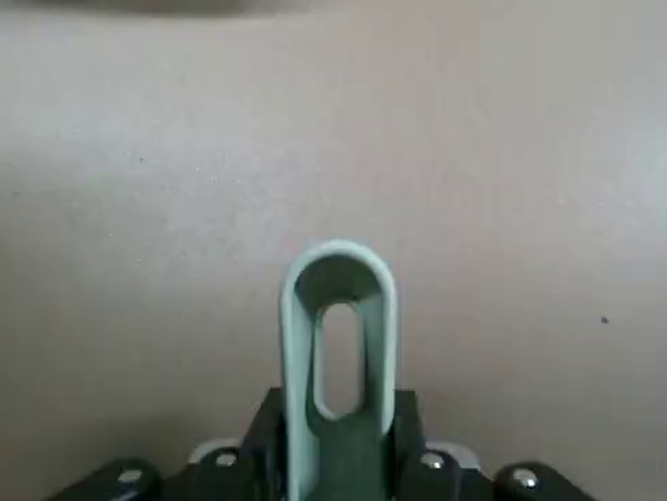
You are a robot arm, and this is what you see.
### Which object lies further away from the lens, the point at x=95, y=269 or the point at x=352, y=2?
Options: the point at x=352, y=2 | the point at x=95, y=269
the point at x=352, y=2

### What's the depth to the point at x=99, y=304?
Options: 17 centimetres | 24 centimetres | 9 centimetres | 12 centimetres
24 centimetres

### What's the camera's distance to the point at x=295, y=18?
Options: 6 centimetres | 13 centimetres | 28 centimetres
28 centimetres

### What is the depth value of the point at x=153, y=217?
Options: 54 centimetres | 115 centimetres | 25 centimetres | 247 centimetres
25 centimetres

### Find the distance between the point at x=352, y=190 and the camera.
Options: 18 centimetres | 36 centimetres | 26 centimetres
26 centimetres

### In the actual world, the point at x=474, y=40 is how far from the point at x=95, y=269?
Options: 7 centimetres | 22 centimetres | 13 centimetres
22 centimetres

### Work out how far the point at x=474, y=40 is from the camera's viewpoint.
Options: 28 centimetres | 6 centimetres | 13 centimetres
28 centimetres

